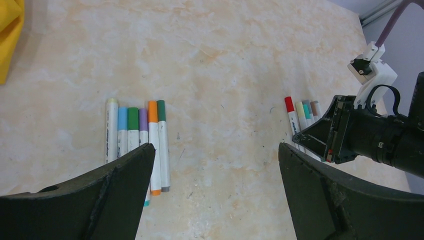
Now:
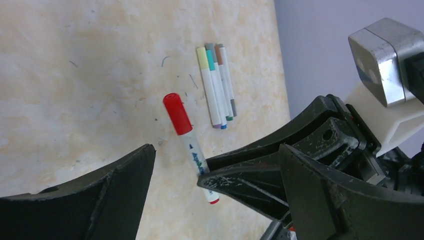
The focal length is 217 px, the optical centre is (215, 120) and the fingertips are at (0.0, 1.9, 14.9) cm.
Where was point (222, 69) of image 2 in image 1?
[316, 119]
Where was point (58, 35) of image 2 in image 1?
[217, 92]
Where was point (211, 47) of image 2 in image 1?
[307, 102]
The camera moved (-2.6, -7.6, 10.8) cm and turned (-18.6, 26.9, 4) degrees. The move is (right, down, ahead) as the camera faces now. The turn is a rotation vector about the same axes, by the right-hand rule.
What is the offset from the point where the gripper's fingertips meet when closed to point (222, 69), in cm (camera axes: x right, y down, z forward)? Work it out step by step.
Match in image 1: (316, 119)
Lens distortion: small
Without the rotation = (316, 119) rotated by (18.6, -26.9, -4) degrees = (207, 45)
Parallax in y = 45 - 69 = -24 px
Pixels from centre = 45 - 120 = -75 px
Depth = (focal length * move down - pixels from centre * move ahead) / parallax = (217 * (-7.6) - (-75) * 10.8) / (-24) = (-1649.2 - (-810)) / (-24) = -839.2 / (-24) = 35.0 cm
Right of the camera = (x - centre x) * depth / focal length = (222 - 215) * 35.0 / 217 = 1.1 cm
Down from the camera = (y - centre y) * depth / focal length = (69 - 120) * 35.0 / 217 = -8.2 cm
Offset = (right, down, depth) - fingertips = (1.1, -8.2, 35.0) - (0.0, 1.9, 14.9) = (1.1, -10.1, 20.1) cm
Would the fingertips close on that exact spot? no
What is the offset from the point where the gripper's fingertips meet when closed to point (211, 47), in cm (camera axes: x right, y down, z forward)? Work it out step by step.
Match in image 1: (307, 102)
Lens distortion: small
Without the rotation = (307, 102) rotated by (18.6, -26.9, -4) degrees = (198, 27)
Parallax in y = 27 - 47 = -20 px
Pixels from centre = 27 - 120 = -93 px
Depth = (focal length * move down - pixels from centre * move ahead) / parallax = (217 * (-7.6) - (-93) * 10.8) / (-20) = (-1649.2 - (-1004.4)) / (-20) = -644.8 / (-20) = 32.2 cm
Right of the camera = (x - centre x) * depth / focal length = (211 - 215) * 32.2 / 217 = -0.6 cm
Down from the camera = (y - centre y) * depth / focal length = (47 - 120) * 32.2 / 217 = -10.8 cm
Offset = (right, down, depth) - fingertips = (-0.6, -10.8, 32.2) - (0.0, 1.9, 14.9) = (-0.6, -12.7, 17.3) cm
Would the fingertips close on that exact spot? no
